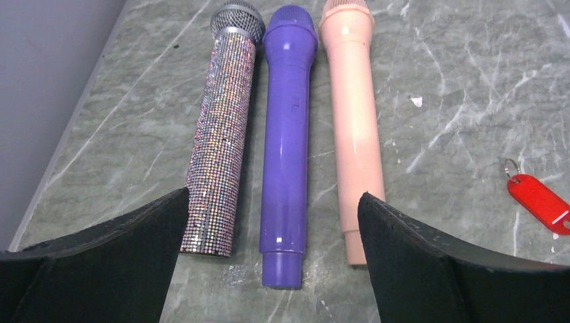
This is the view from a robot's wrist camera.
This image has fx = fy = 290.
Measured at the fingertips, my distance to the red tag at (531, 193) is 190 mm.
